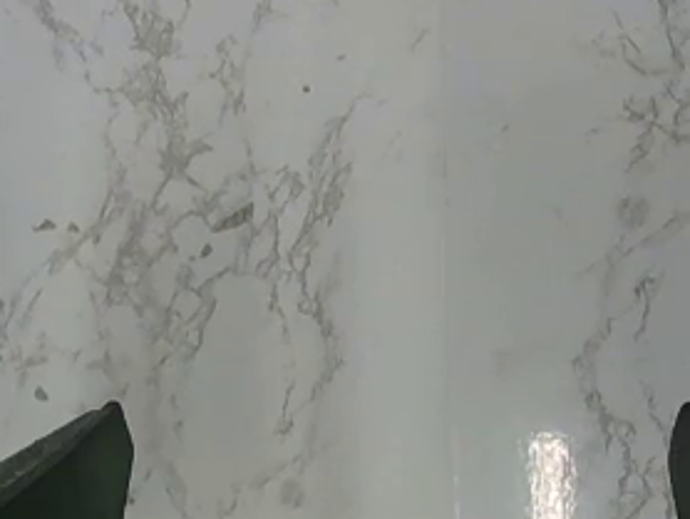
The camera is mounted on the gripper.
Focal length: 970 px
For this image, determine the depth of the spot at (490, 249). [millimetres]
407 millimetres.

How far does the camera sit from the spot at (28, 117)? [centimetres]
56.2 centimetres.

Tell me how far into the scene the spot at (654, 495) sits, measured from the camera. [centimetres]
35.7 centimetres.

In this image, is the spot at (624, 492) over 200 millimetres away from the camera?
Yes.

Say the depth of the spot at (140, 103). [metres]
0.521 metres.

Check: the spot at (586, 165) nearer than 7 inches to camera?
No.

